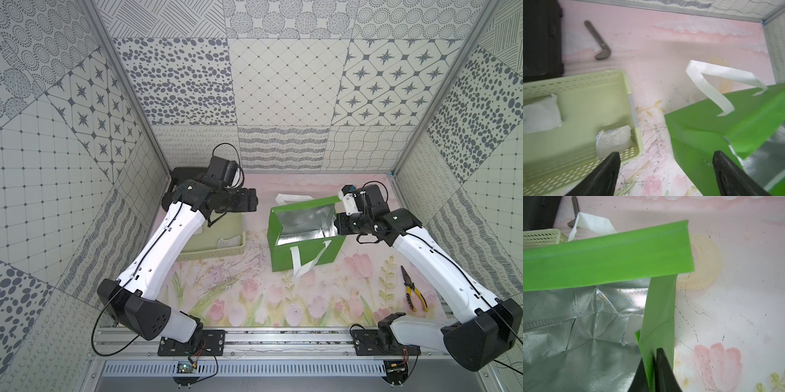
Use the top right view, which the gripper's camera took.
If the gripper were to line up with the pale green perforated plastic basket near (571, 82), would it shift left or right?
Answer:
Aligning the TCP with the pale green perforated plastic basket near (571, 82) requires a shift to the left.
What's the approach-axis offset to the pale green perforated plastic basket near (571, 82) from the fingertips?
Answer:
Counting only the direction the gripper points, the pale green perforated plastic basket near (571, 82) is ahead of the jaw tips by 205 millimeters.
